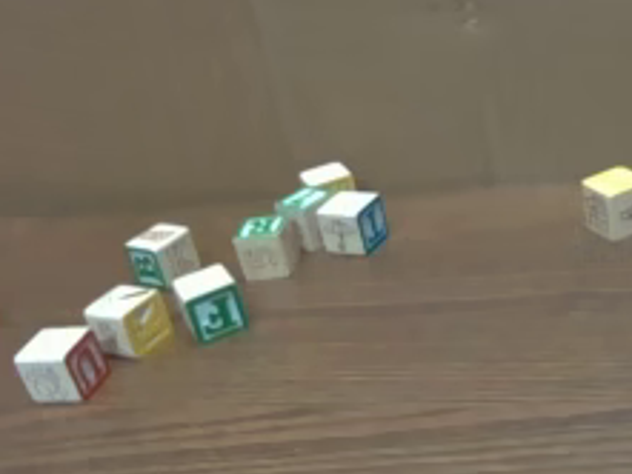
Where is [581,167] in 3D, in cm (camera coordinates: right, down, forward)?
(18.0, -4.8, 61.1)

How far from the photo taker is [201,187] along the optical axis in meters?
0.739

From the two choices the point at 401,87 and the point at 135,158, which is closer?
the point at 401,87

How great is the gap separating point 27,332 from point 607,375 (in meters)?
0.367

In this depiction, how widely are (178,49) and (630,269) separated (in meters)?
0.363

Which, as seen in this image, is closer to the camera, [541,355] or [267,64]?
[541,355]

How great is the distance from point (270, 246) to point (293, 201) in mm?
47

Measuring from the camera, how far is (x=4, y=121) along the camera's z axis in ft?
2.575

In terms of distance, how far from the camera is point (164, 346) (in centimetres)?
54.5

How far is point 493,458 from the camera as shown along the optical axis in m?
0.381

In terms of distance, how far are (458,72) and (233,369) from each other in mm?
252

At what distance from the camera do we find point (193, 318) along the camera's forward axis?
0.526 meters

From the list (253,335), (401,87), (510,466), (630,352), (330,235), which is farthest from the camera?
(401,87)

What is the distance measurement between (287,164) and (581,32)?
236mm

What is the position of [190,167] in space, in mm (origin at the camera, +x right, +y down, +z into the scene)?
(-91, -52, 735)

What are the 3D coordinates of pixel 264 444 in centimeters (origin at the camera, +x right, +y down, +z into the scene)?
(-2.3, 9.7, 43.4)

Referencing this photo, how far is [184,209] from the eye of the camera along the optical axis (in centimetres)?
74.2

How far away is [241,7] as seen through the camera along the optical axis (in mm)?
653

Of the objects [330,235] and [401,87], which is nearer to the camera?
[330,235]

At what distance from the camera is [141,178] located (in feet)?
2.486

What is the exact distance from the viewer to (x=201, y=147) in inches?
28.41

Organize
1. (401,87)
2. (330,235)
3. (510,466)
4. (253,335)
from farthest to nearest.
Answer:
(401,87), (330,235), (253,335), (510,466)

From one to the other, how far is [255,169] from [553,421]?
37.5 cm
